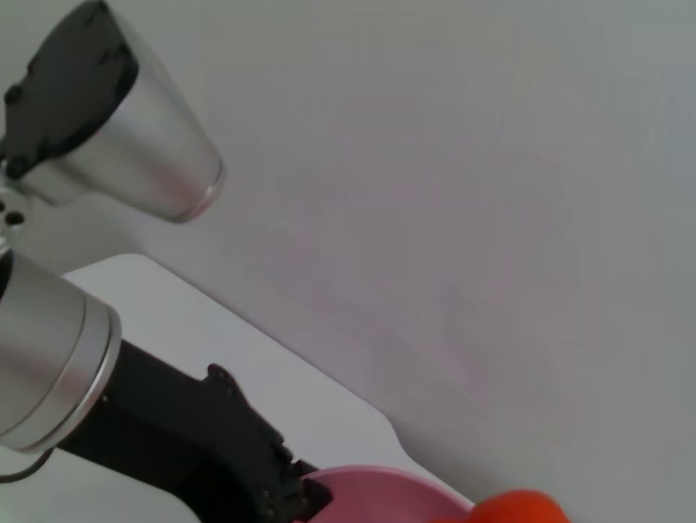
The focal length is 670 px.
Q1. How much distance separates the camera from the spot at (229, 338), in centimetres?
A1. roughly 66.5 cm

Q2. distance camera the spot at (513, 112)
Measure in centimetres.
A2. roughly 41.4 cm

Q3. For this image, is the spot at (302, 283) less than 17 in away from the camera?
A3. nope

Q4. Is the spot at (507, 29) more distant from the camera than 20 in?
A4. nope

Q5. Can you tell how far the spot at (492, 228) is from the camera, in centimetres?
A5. roughly 45.1 cm

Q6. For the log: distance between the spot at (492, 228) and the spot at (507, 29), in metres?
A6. roughly 0.127 m

